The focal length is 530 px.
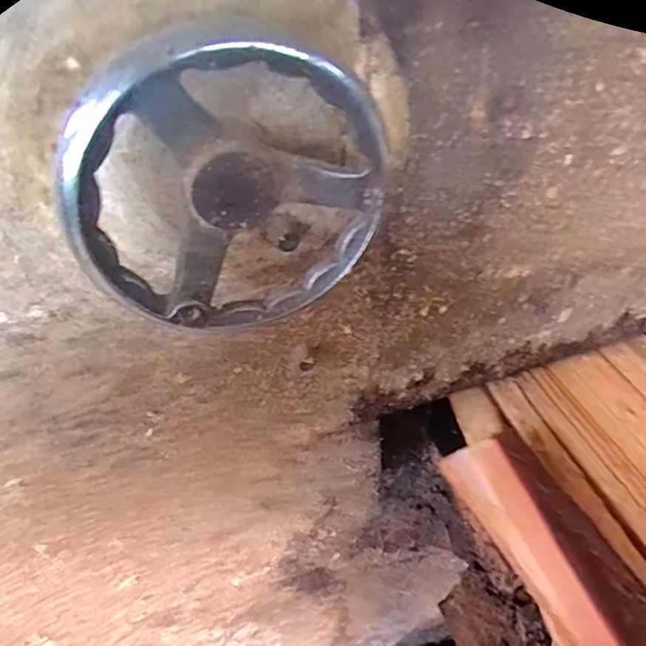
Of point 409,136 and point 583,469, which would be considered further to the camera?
point 583,469

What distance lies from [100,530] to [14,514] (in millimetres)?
79

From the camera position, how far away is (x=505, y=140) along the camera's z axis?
0.354m

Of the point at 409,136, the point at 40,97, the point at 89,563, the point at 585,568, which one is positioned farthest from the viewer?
the point at 89,563

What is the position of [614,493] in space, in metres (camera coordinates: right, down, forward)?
(0.255, 0.149, 0.460)

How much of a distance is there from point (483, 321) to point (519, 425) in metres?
0.123

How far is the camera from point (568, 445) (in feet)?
1.636

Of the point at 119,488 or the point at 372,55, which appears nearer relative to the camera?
the point at 372,55

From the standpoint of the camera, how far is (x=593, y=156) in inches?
15.22

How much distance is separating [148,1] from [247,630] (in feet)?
2.623

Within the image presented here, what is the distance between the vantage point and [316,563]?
688 millimetres

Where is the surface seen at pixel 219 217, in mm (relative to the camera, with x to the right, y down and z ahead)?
(-57, -58, 289)

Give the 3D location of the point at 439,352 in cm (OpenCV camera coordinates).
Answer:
(10.7, 2.7, 48.4)

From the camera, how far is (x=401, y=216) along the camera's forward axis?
0.369 m

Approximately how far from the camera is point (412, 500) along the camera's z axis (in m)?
0.623

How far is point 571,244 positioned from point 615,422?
0.192 m

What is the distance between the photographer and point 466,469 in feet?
1.489

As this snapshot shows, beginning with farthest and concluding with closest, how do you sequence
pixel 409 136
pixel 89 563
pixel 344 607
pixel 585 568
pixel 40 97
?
1. pixel 344 607
2. pixel 89 563
3. pixel 585 568
4. pixel 409 136
5. pixel 40 97

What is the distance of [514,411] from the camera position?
52.9cm

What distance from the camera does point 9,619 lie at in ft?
1.766

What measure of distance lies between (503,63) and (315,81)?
147 millimetres

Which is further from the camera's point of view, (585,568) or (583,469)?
(583,469)

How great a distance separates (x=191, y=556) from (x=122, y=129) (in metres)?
0.469
